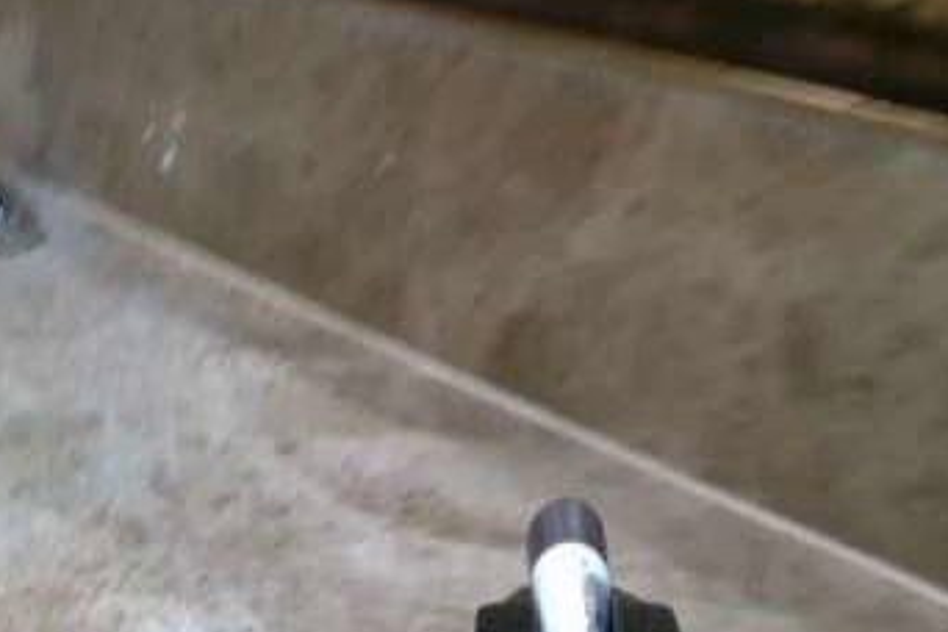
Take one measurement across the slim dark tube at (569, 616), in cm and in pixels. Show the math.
Actual size ≈ 1.7 cm
Opposite edges: (532, 619), (612, 614)
Size in the image = √((612 - 532)² + (619 - 614)²) = 80 px
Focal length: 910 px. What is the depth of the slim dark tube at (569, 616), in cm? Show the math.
Distance from the camera = focal length · actual size / size in the image = 910 · 1.7 / 80 = 19.3 cm
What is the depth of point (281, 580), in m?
0.31
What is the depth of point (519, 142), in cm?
40.2
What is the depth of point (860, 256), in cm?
33.5
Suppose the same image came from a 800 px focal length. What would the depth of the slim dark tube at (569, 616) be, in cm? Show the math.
Distance from the camera = focal length · actual size / size in the image = 800 · 1.7 / 80 = 17.0 cm
